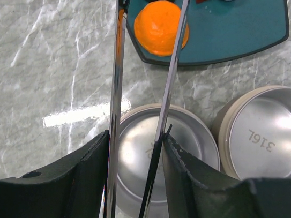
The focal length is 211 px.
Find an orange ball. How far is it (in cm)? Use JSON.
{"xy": [155, 27], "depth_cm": 21.5}
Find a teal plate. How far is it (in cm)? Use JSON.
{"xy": [241, 33], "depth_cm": 24.0}
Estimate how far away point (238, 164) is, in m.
0.24
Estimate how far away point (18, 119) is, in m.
0.25
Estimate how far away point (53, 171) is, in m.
0.08
